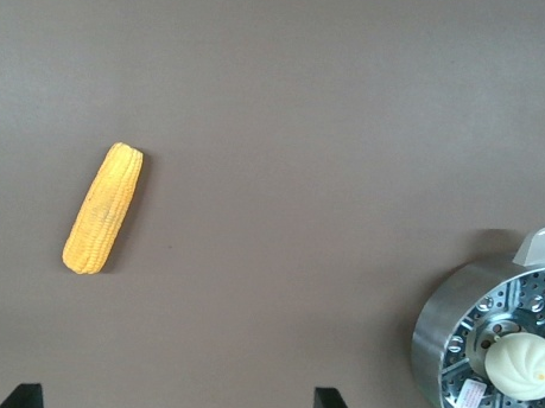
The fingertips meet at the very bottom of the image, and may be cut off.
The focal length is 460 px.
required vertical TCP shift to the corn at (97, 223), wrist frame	Up by 0.028 m.
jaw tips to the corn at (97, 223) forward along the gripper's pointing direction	0.350 m.
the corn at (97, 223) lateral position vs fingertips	Left by 0.113 m.
